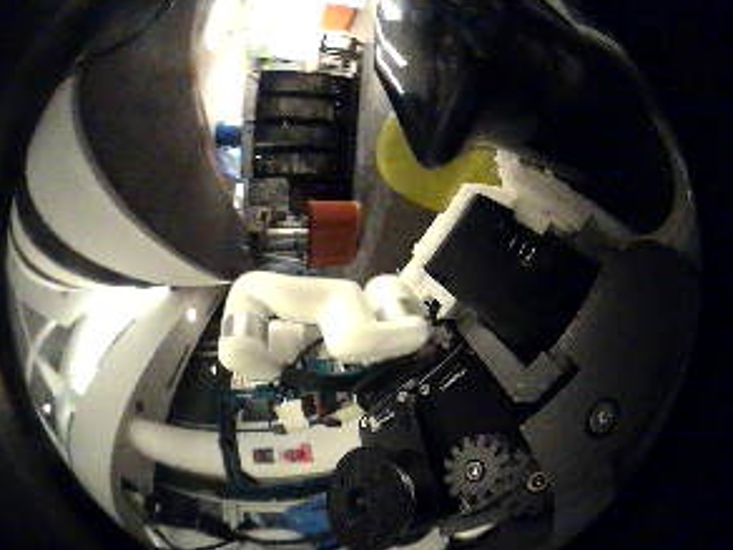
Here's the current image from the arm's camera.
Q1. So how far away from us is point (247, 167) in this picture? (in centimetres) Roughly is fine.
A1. ~260 cm

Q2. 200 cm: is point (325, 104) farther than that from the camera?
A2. yes

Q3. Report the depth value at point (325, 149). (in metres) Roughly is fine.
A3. ~3.04 m

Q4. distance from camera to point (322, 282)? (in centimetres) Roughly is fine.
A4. ~34 cm

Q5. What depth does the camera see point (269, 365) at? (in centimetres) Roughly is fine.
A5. ~28 cm

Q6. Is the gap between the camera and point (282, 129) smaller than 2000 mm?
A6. no

